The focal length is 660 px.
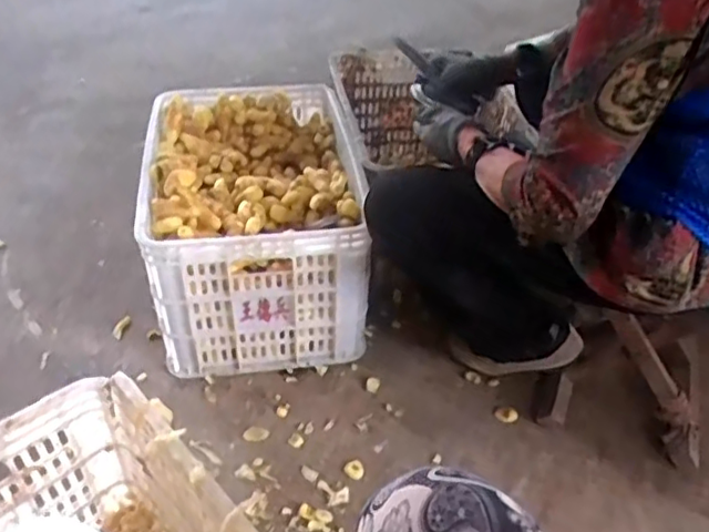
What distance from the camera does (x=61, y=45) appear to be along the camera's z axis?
1942 mm

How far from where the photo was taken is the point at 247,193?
1.07 meters

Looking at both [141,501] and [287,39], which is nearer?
[141,501]

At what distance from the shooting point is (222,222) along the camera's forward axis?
1.02 metres

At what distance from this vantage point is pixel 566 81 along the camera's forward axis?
2.457ft

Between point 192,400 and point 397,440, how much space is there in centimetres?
33.1

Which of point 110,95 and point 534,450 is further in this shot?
point 110,95

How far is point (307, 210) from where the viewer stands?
3.544 feet

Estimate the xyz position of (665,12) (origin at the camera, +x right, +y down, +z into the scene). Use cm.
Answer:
(32.1, -26.2, 68.5)

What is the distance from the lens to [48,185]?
1484 millimetres

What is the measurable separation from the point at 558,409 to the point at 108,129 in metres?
1.27

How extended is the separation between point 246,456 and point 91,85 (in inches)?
48.60

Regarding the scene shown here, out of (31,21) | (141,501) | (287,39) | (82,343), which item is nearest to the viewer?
(141,501)

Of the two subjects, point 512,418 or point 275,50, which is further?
point 275,50

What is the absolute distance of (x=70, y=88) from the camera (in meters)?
1.79

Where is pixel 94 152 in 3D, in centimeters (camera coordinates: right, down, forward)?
(-62.6, -27.3, 159.6)

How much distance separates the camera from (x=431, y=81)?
1058mm

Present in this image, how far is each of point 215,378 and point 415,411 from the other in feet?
1.09

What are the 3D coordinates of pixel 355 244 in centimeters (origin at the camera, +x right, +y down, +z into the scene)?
(0.1, -3.2, 96.7)

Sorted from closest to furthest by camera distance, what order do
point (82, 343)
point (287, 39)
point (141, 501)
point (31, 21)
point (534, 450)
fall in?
1. point (141, 501)
2. point (534, 450)
3. point (82, 343)
4. point (287, 39)
5. point (31, 21)

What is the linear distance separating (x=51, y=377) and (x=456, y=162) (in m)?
0.74

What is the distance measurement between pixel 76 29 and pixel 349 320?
1605mm

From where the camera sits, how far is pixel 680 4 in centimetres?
68.2
